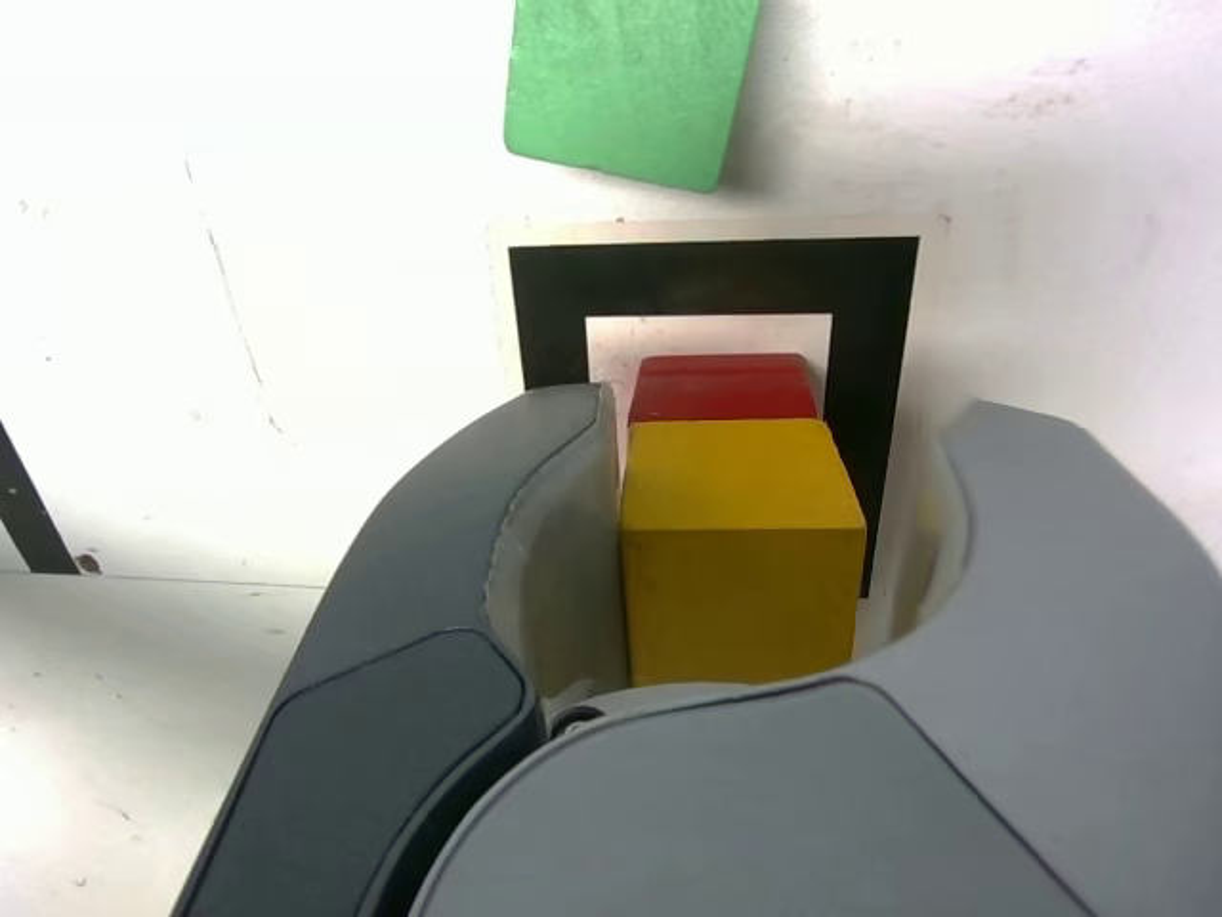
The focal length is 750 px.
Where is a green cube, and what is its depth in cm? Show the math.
Position in the image: (625, 86)
Opposite edges: (511, 74), (737, 96)
Size in pixels = sqrt((737 - 511)^2 + (96 - 74)^2) = 227 px
Actual size: about 3.9 cm
Distance = focal length * actual size / size in pixels = 750 * 3.9 / 227 = 12.9 cm
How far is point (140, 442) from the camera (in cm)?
22.9
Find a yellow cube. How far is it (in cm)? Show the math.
Position in the image: (739, 514)
Opposite edges: (623, 554), (864, 547)
Size in pixels = sqrt((864 - 623)^2 + (554 - 547)^2) = 241 px
Actual size: about 3.8 cm
Distance = focal length * actual size / size in pixels = 750 * 3.8 / 241 = 11.8 cm
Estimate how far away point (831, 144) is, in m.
0.164
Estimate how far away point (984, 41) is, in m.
0.151
